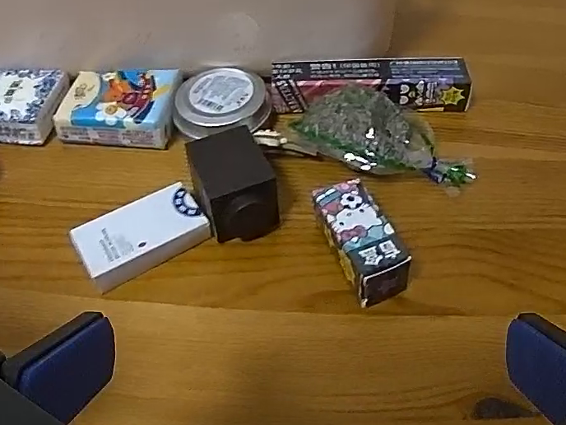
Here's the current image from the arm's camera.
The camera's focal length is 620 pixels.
Which of the image's two halves, right or left, should you print if you want the part of the dark long box at pixel column 373, row 82 in the print?
Answer: right
Is the right half of the image free of the part of the dark long box at pixel column 373, row 82?
Answer: no
Which way does the blue-white tissue pack at pixel column 16, row 105 travel if it's shoved outward, away from the photo's middle, right or left?
Answer: left
